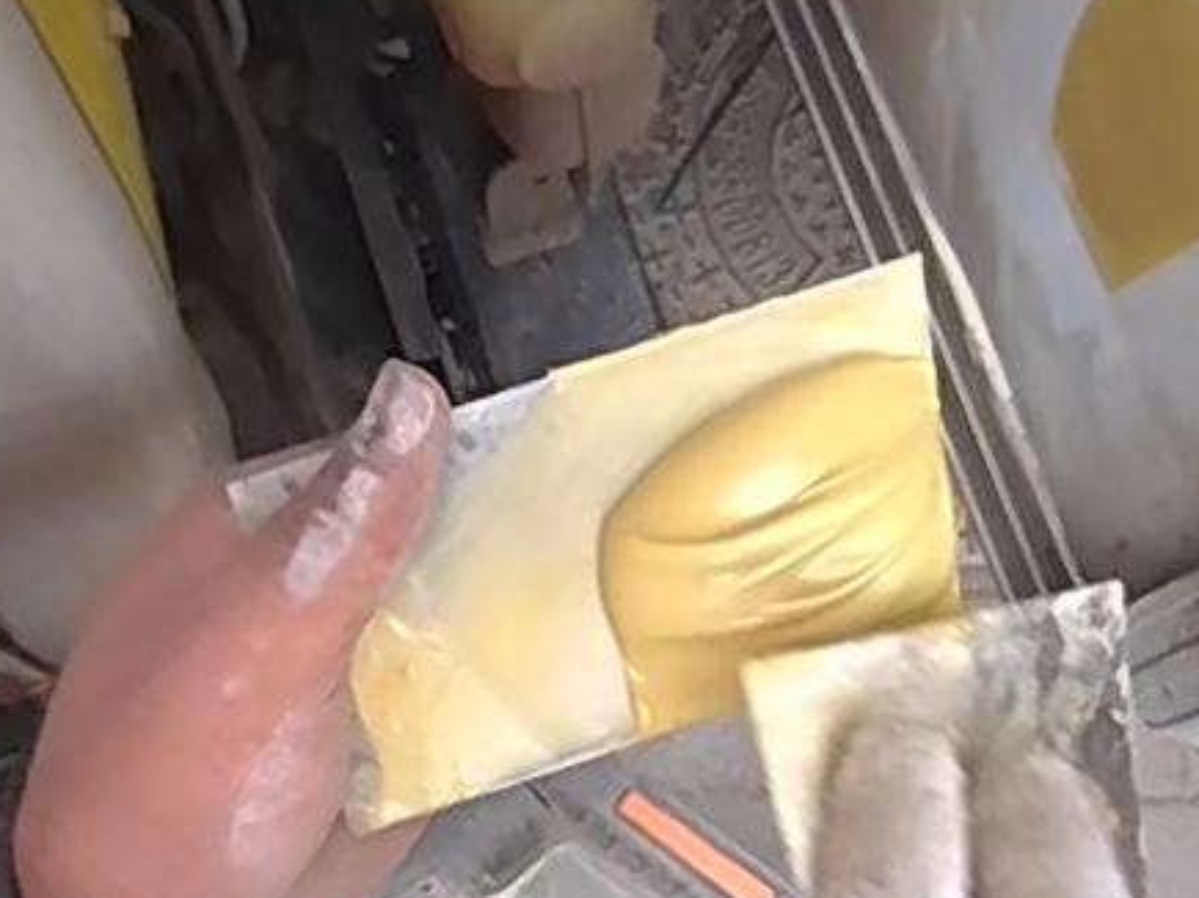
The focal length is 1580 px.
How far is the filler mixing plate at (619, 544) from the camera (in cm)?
30.6
